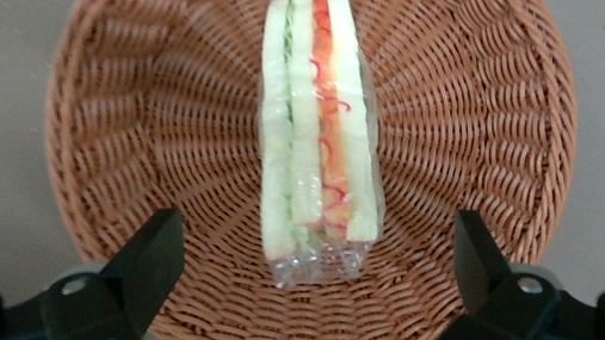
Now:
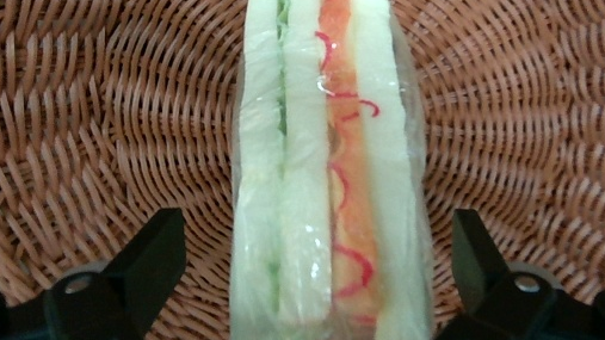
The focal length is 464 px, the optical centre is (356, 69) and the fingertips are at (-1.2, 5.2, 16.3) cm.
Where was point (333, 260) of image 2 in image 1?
[323, 191]
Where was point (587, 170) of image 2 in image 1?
[498, 160]
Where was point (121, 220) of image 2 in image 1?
[156, 198]
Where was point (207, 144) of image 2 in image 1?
[224, 141]
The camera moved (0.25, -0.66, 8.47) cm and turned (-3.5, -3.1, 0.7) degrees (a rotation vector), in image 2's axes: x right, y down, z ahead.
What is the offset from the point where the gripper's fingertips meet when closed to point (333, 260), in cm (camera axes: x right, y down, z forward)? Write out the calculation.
Match in image 1: (323, 191)
Lens distortion: small
With the camera's turn undone = (323, 191) rotated by (3.5, 3.1, -0.7) degrees = (350, 161)
Shift in y = 161 − 260 = -99 px
Pixels from centre = 161 − 69 = 92 px
Depth = (focal length × move down − pixels from centre × move ahead) / shift = (464 × (-0.66) − 92 × 8.47) / (-99) = (-306.24 − 779.24) / (-99) = -1085.48 / (-99) = 11.0 cm
Right of the camera = (x − centre x) × depth / focal length = (333 − 356) × 11.0 / 464 = -0.5 cm
Down from the camera = (y − centre y) × depth / focal length = (260 − 69) × 11.0 / 464 = 4.5 cm
Offset = (right, down, depth) − fingertips = (-0.5, 4.5, 11.0) − (-1.2, 5.2, 16.3) = (0.7, -0.7, -5.3) cm
Between the fingers? no
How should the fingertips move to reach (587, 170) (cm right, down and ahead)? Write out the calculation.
Match in image 1: (498, 160)
Lens distortion: small
With the camera's turn undone = (498, 160) rotated by (3.5, 3.1, -0.7) degrees = (525, 130)
Shift in x = 525 − 587 = -62 px
Pixels from centre = 525 − 356 = 169 px
Depth = (focal length × move right − pixels from centre × move ahead) / shift = (464 × 0.25 − 169 × 8.47) / (-62) = (116 − 1431.43) / (-62) = -1315.43 / (-62) = 21.2 cm
Right of the camera = (x − centre x) × depth / focal length = (587 − 356) × 21.2 / 464 = 10.6 cm
Down from the camera = (y − centre y) × depth / focal length = (170 − 69) × 21.2 / 464 = 4.6 cm
Offset = (right, down, depth) − fingertips = (10.6, 4.6, 21.2) − (-1.2, 5.2, 16.3) = (11.8, -0.6, 4.9) cm
Between the fingers? no
